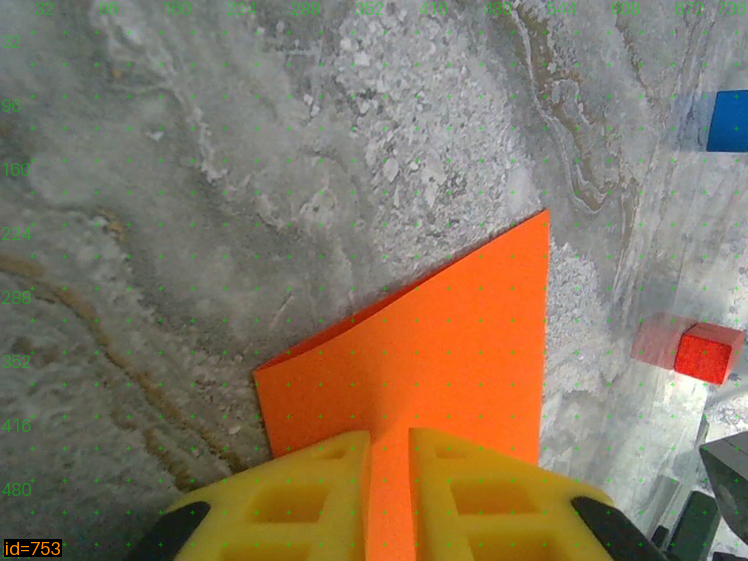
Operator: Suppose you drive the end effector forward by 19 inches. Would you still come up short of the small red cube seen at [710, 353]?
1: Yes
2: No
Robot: 2
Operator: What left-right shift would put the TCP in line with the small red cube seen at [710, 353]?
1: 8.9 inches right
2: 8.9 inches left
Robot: 1
